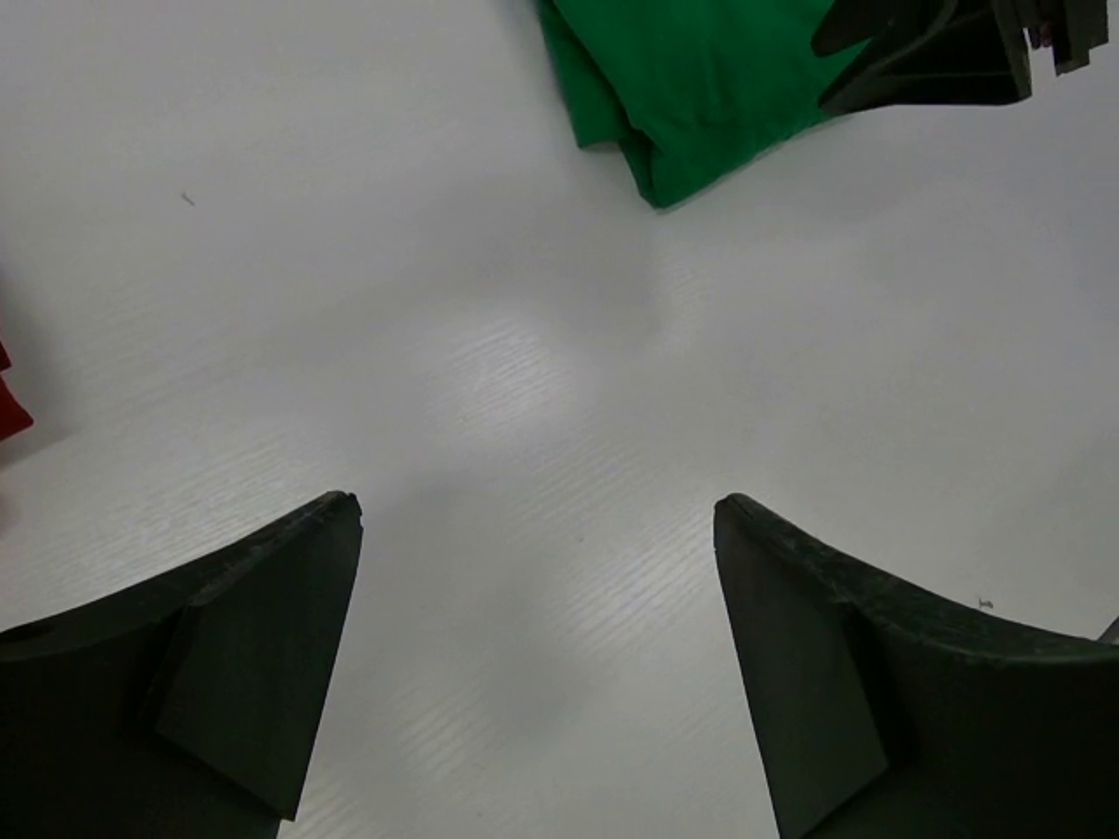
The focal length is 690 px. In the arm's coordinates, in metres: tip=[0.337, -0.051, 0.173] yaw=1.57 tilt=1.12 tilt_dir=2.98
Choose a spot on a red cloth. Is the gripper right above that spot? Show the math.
Red cloth: at (13, 418)
Spot straight below the gripper: (432, 538)
Error right in the image ~ -0.147 m
Error up in the image ~ 0.037 m
Image right, in the arm's axes = (cos(yaw), sin(yaw)) = (cos(1.57), sin(1.57)) = (0.001, 1.000)
Image up, in the arm's axes = (-sin(yaw), cos(yaw)) = (-1.000, 0.001)
Move = error right * image right + error up * image up = -0.147 * (0.001, 1.000) + 0.037 * (-1.000, 0.001) = (-0.037, -0.147) m
Goal = tip + move = (0.337, -0.051) + (-0.037, -0.147) = (0.300, -0.198) m
Distance to move = sqrt((-0.037)**2 + (-0.147)**2) = 0.152 m
Lined up (within 0.02 m)? 0.152 >= 0.02, so no
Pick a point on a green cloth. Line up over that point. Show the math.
Green cloth: at (689, 83)
Spot straight below the gripper: (432, 538)
Error right in the image ~ 0.117 m
Error up in the image ~ 0.230 m
Image right, in the arm's axes = (cos(yaw), sin(yaw)) = (cos(1.57), sin(1.57)) = (0.001, 1.000)
Image up, in the arm's axes = (-sin(yaw), cos(yaw)) = (-1.000, 0.001)
Move = error right * image right + error up * image up = 0.117 * (0.001, 1.000) + 0.230 * (-1.000, 0.001) = (-0.230, 0.117) m
Goal = tip + move = (0.337, -0.051) + (-0.230, 0.117) = (0.107, 0.066) m
Distance to move = sqrt((-0.230)**2 + 0.117**2) = 0.258 m
Lined up before moving (within 0.02 m)? 0.258 >= 0.02, so no
